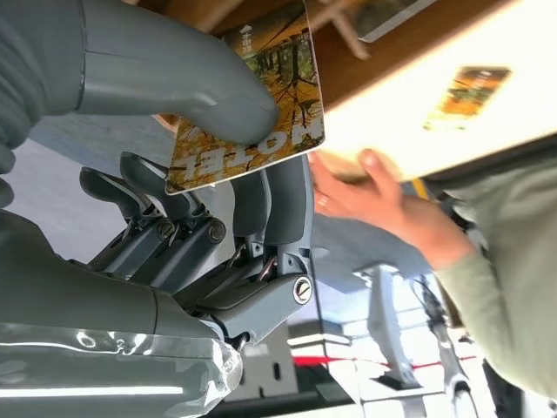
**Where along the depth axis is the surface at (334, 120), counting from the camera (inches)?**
15.2

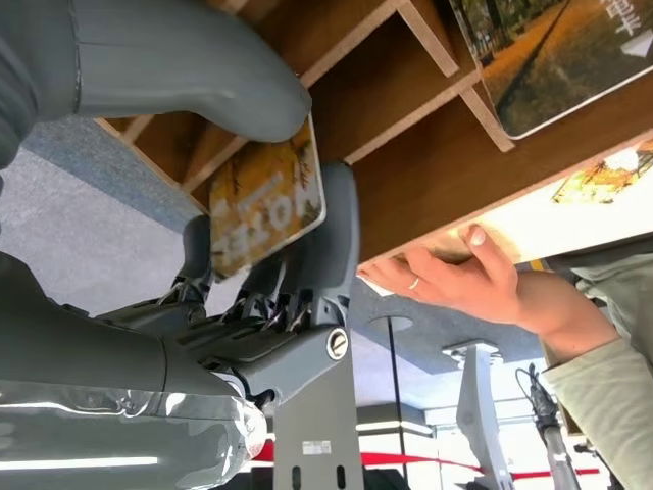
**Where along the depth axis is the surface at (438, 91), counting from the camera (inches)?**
4.3

